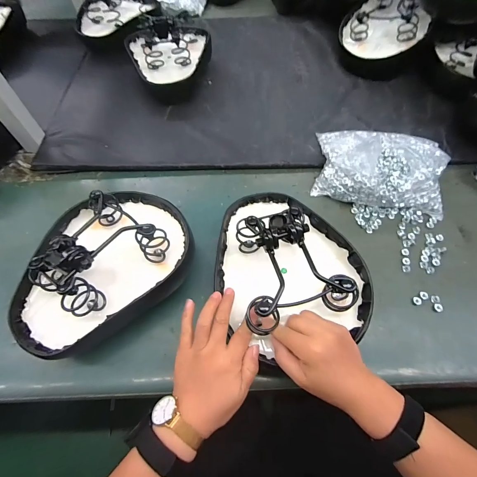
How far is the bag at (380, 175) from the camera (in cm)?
55.9
